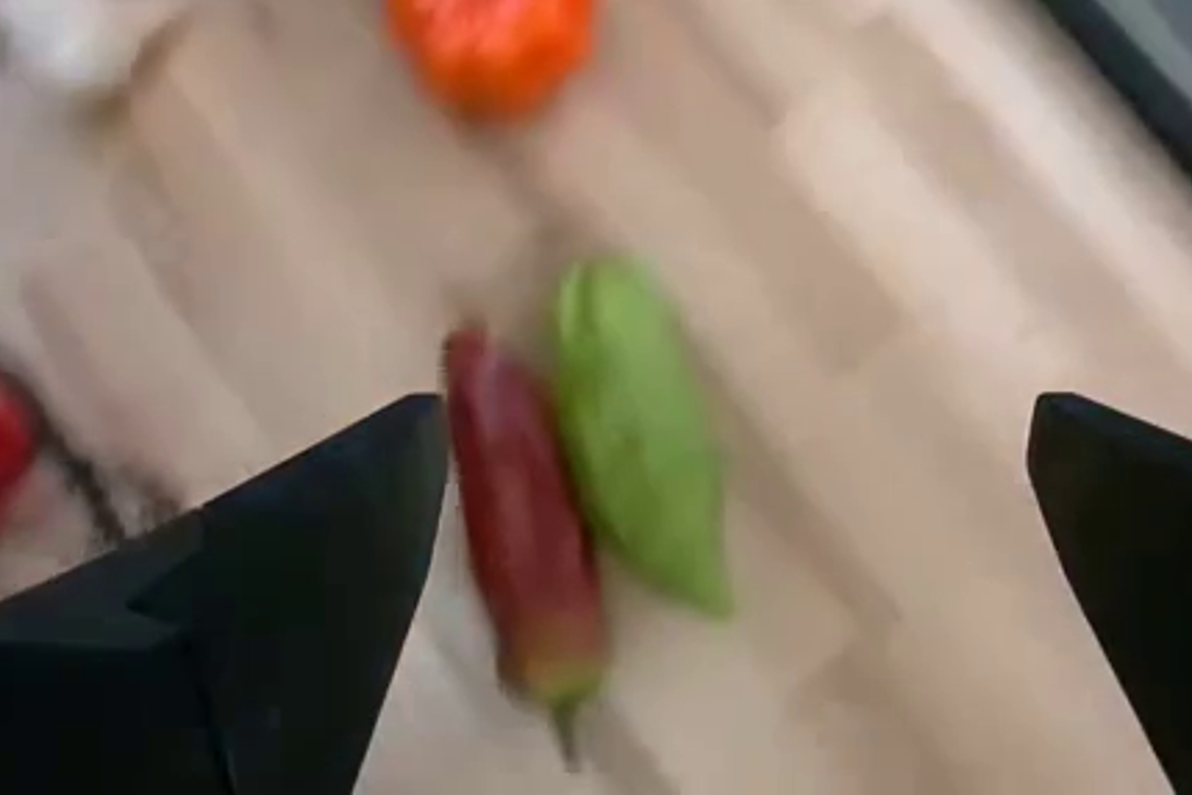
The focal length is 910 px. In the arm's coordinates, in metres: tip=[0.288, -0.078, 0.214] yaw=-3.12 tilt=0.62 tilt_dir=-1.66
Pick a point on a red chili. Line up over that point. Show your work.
Red chili: pixel (520, 523)
Going straight down, the gripper lands at: (663, 488)
Gap right in the picture ≈ -0.044 m
Gap up in the picture ≈ -0.011 m
Picture right, in the arm's axes = (cos(yaw), sin(yaw)) = (cos(-3.12), sin(-3.12)) = (-1.000, -0.022)
Picture up, in the arm's axes = (-sin(yaw), cos(yaw)) = (0.022, -1.000)
Move = gap right · picture right + gap up · picture up = -0.044 · (-1.000, -0.022) + (-0.011) · (0.022, -1.000) = (0.044, 0.012) m
Goal = tip + move = (0.288, -0.078) + (0.044, 0.012) = (0.332, -0.066) m
Length of the move = √(0.044² + 0.012²) = 0.046 m
Already lined up (within 0.02 m)? 0.046 ≥ 0.02, so no
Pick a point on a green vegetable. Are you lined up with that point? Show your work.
Green vegetable: pixel (640, 448)
Going straight down, the gripper lands at: (663, 488)
Gap right in the picture ≈ -0.007 m
Gap up in the picture ≈ 0.012 m
Picture right, in the arm's axes = (cos(yaw), sin(yaw)) = (cos(-3.12), sin(-3.12)) = (-1.000, -0.022)
Picture up, in the arm's axes = (-sin(yaw), cos(yaw)) = (0.022, -1.000)
Move = gap right · picture right + gap up · picture up = -0.007 · (-1.000, -0.022) + 0.012 · (0.022, -1.000) = (0.007, -0.012) m
Goal = tip + move = (0.288, -0.078) + (0.007, -0.012) = (0.295, -0.090) m
Length of the move = √(0.007² + (-0.012)²) = 0.014 m
Lined up (within 0.02 m)? 0.014 < 0.02, so yes
